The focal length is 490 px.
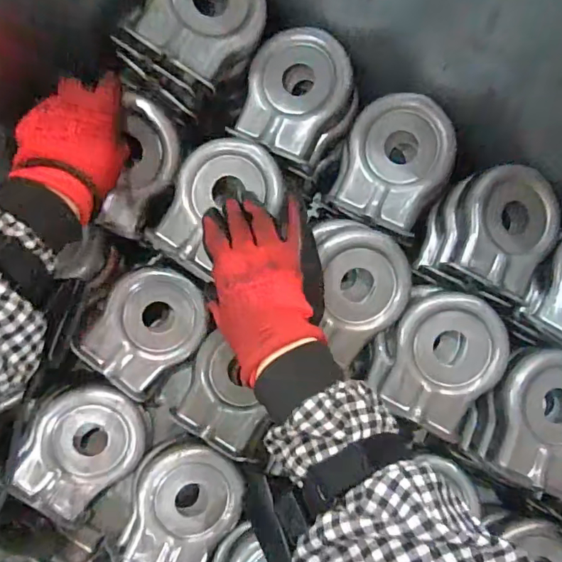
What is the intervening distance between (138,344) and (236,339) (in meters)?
0.156

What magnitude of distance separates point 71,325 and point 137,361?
3.61 inches

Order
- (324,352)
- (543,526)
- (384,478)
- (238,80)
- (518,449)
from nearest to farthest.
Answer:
(384,478) → (324,352) → (518,449) → (543,526) → (238,80)

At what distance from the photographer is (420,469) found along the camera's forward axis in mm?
256

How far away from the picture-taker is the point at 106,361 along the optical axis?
469 millimetres

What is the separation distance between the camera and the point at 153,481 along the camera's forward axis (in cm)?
44.8

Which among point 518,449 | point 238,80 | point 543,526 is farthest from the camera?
point 238,80

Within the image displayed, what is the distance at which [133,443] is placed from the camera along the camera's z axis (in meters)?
0.472

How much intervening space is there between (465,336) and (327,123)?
24.0cm

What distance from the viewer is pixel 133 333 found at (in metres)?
0.479

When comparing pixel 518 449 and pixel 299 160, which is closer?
pixel 518 449

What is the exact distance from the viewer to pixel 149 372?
48.6 centimetres

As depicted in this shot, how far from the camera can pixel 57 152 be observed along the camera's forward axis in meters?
0.377

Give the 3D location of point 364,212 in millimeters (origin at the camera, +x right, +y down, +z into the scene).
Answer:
(79, -63, 454)

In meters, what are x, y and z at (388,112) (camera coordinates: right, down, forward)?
(0.102, -0.155, 0.455)

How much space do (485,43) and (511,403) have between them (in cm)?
29.7

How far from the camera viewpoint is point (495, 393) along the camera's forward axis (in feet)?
1.426

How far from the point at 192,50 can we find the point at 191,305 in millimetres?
233

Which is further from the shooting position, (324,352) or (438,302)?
(438,302)

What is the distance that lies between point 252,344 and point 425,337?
6.71 inches

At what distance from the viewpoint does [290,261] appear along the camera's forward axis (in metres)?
0.383

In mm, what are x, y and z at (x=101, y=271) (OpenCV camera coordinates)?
(-184, -8, 512)
